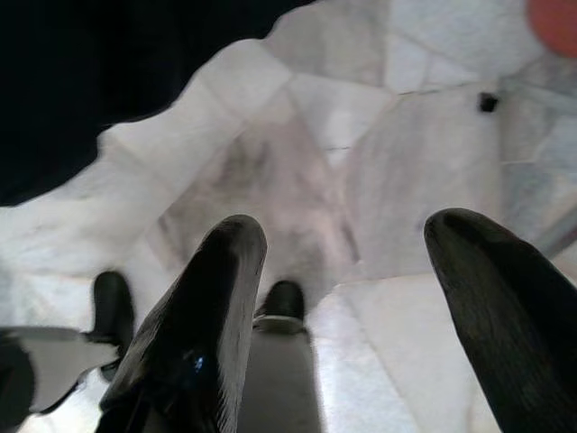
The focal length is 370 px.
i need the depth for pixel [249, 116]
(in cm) 66.0 centimeters
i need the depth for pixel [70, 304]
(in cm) 66.1 centimeters
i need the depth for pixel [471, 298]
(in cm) 7.9 centimeters
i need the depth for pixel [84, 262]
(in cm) 66.2 centimeters
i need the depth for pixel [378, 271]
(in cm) 63.1 centimeters
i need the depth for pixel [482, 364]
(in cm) 7.5 centimeters
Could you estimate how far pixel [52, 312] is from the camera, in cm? 66.3 centimeters
